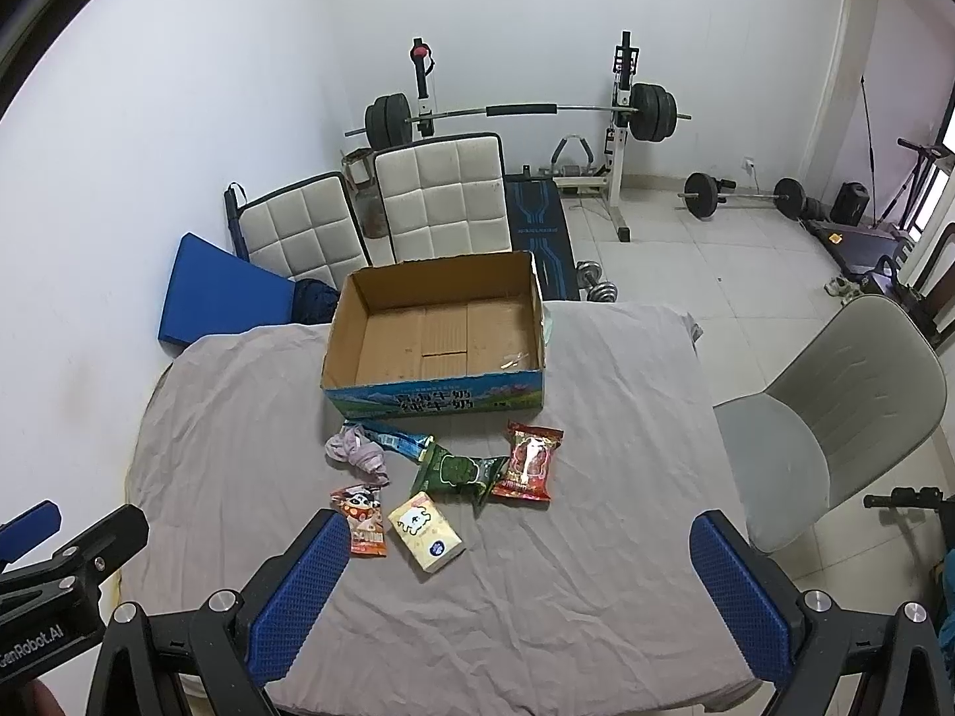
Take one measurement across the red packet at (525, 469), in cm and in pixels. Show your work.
Physical span ≈ 11.0 cm
Edge pixels: (519, 499), (534, 427)
Span in the image = √((534 - 519)² + (499 - 427)²) = 74 px
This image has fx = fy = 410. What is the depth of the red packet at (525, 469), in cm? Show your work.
Depth = focal length · physical span / span in the image = 410 · 11.0 / 74 = 60.9 cm
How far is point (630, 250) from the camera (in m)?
1.974
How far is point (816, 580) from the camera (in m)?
1.062
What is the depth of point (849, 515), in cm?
117.5
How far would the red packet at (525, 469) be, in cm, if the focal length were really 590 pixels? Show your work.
Depth = focal length · physical span / span in the image = 590 · 11.0 / 74 = 87.7 cm
